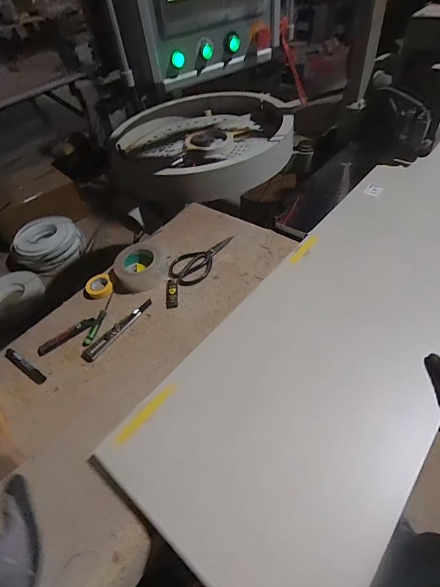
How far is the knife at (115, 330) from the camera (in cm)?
73.3
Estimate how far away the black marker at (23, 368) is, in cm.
69.7
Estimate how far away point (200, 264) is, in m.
0.85
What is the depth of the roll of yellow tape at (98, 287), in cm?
82.1
